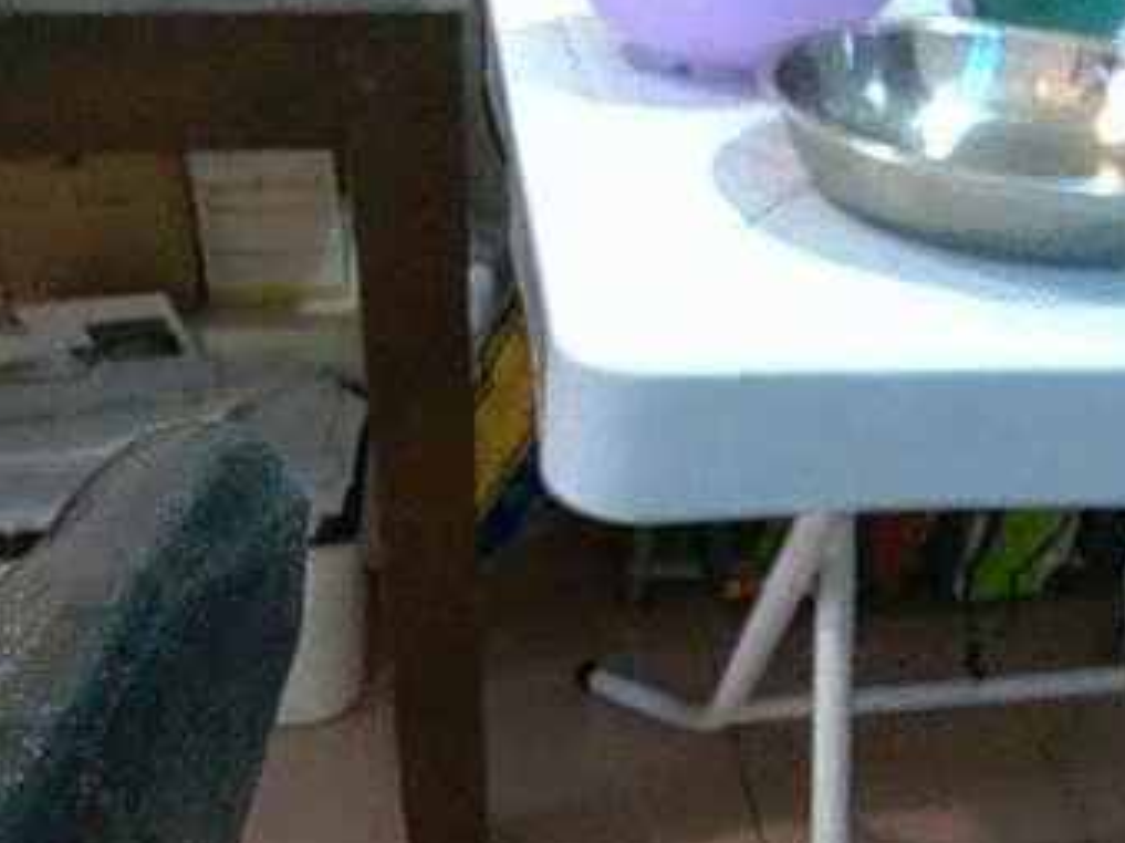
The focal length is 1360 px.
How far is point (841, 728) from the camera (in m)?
0.874
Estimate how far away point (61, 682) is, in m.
0.066
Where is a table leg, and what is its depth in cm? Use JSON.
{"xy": [409, 74], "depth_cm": 70.1}
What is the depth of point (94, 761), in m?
0.064
